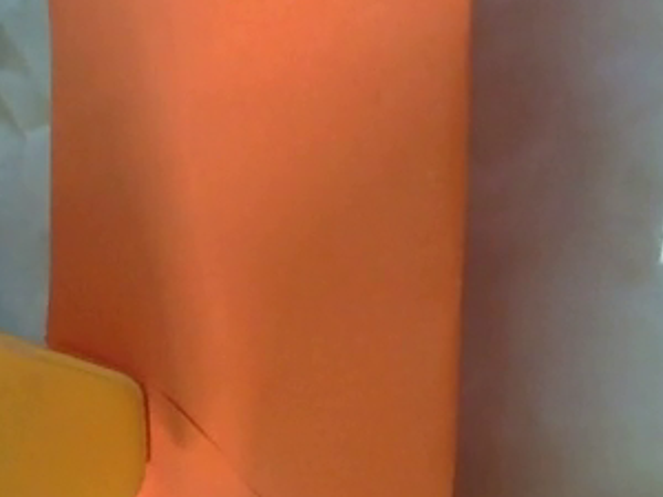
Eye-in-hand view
**Depth to pixel (458,60), please. A rough figure will do. Tell me briefly.**
Its depth is about 84 millimetres.

**If I drew a straight line from pixel (155,467) to pixel (359,409), how long would it be? A rough figure will do. Tell me briefly.**
I get 36 millimetres.

**Along the viewing direction, how far away is pixel (469,155)? A rough figure will do. Tell me briefly.**
94 millimetres from the camera.

**Are the camera and pixel (155,467) more than 60 millimetres apart?**
Yes.

**Where along the depth axis is pixel (339,208), counting from the camera? A rough figure will do. Tell me briefly.**
Somewhere near 91 millimetres.

**From this vantage point, how far off is pixel (359,409)? A rough figure will do. Tell me briefly.**
Its depth is about 89 millimetres.

